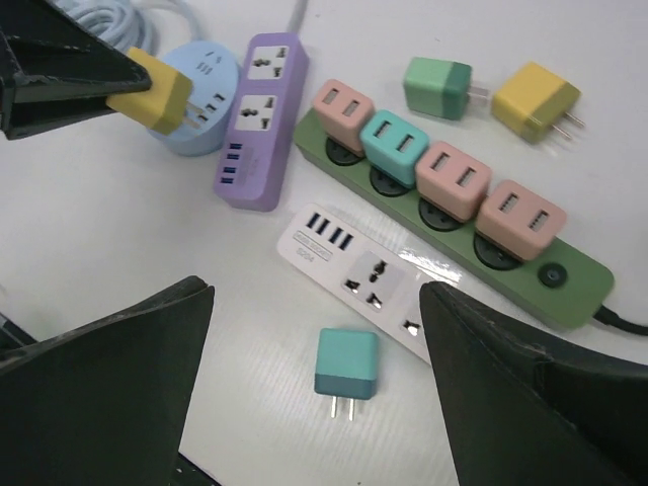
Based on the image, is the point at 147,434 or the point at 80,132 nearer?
the point at 147,434

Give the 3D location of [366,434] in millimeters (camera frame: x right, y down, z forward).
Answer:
(32, 139, 282)

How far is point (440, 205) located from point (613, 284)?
11.1 centimetres

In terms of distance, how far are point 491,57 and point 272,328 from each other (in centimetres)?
28.4

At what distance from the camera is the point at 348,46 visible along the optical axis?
14.37 inches

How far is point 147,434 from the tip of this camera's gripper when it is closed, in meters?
0.072

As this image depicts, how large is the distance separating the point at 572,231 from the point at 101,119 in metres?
0.465

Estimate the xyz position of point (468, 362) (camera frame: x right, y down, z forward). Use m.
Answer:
(0.038, 0.032, 0.103)

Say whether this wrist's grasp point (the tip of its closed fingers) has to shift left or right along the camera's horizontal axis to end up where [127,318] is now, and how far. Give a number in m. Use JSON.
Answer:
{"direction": "left", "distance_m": 0.046}

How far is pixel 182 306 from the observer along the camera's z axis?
12.2cm

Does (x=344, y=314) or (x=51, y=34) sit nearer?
(x=51, y=34)

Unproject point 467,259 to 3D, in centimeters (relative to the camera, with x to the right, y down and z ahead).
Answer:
(9.7, 1.3, 26.5)

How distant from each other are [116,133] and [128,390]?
0.407 meters

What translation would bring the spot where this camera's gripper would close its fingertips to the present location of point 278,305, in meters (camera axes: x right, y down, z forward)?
(-0.032, 0.034, 0.175)

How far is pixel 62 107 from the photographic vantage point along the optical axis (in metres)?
0.244

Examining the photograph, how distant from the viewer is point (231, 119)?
0.346 m

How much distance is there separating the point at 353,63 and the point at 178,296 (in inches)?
11.99

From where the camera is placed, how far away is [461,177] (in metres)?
0.229

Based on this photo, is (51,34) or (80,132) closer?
(51,34)

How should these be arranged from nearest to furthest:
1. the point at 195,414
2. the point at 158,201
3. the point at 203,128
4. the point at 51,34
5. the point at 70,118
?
the point at 51,34 → the point at 70,118 → the point at 195,414 → the point at 203,128 → the point at 158,201

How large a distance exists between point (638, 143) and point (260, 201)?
27.8 cm

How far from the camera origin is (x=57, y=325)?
38.8 cm

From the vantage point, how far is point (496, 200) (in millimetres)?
221

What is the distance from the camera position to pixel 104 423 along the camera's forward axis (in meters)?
0.079

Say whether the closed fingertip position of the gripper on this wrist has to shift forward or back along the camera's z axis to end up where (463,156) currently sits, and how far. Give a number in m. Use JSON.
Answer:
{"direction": "forward", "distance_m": 0.083}

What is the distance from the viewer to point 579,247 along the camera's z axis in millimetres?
271

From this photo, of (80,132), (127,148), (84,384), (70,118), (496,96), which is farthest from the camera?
(80,132)
